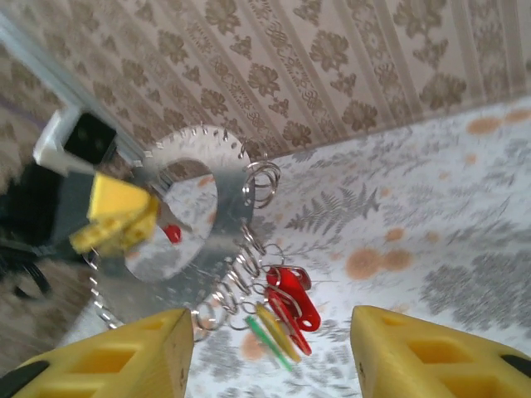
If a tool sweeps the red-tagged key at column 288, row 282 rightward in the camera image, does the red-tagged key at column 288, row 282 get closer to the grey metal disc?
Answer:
no
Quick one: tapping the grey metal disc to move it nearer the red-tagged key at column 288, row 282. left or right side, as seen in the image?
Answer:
left
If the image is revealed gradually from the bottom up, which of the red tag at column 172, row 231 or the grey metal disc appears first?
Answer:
the grey metal disc
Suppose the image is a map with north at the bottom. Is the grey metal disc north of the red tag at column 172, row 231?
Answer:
yes
